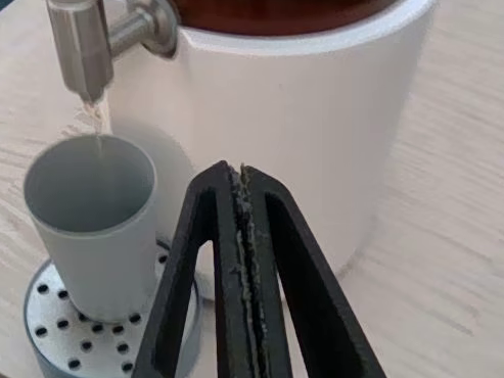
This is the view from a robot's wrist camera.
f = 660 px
If the photo were rotated 180 degrees, which side would the tap end up on, right or left?
right
If the cup were pushed sideways toward the image's middle, would it go left or right?
right
